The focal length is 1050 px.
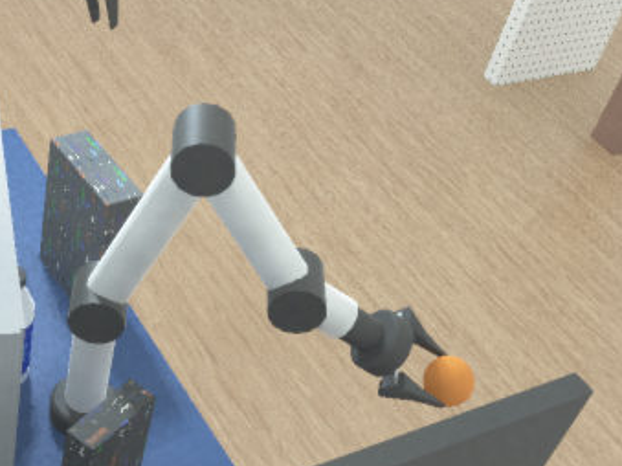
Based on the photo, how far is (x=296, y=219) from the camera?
297.9cm

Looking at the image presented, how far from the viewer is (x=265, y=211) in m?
1.05

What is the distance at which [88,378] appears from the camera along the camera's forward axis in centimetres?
118.1

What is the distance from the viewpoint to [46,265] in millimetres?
1437

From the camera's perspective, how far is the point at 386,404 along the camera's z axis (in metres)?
2.51

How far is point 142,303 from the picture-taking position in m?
2.57
